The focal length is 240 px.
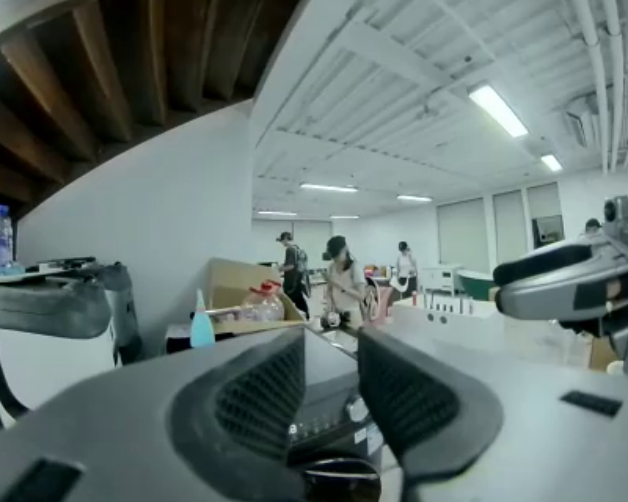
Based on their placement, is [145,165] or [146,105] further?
[145,165]

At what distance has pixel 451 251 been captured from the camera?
5301mm

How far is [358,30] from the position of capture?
105.5 centimetres

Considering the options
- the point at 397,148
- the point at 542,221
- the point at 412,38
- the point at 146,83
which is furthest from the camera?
the point at 542,221

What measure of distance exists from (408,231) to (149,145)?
5690 mm

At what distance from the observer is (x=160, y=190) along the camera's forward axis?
60.61 inches

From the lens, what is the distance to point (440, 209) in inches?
215.80

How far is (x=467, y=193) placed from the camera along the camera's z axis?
4883 millimetres

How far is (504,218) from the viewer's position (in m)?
4.481

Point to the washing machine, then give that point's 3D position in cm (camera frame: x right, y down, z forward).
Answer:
(325, 422), at (2.2, 41.2, 51.5)

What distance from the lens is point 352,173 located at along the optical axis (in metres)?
4.280

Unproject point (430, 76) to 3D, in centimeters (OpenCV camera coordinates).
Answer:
(88.7, -131.1, 136.7)

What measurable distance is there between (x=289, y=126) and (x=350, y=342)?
2373 mm

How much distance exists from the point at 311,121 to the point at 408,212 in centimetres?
421.9

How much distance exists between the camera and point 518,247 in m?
4.280

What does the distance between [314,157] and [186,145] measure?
2282 millimetres

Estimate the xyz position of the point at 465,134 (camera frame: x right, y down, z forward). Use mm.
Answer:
(2015, -1505, 2528)

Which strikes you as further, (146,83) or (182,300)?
(182,300)
